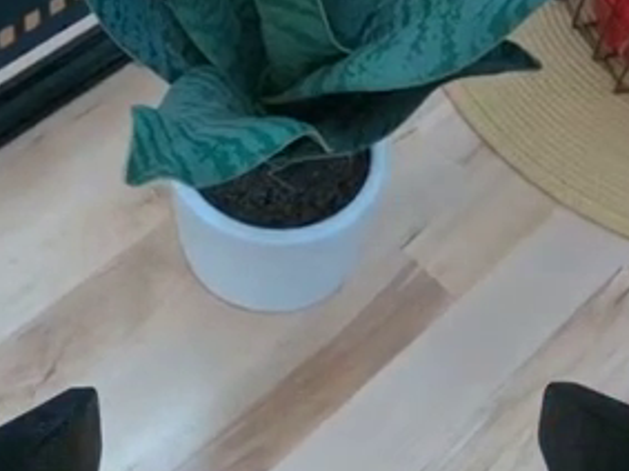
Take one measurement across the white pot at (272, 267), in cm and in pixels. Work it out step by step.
Real size ≈ 9.0 cm
Opposite edges: (185, 256), (370, 220)
Size in pixels = √((370 - 185)² + (256 - 220)²) = 188 px
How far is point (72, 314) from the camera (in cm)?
35.6
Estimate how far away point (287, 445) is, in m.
0.331
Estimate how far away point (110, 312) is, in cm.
35.6
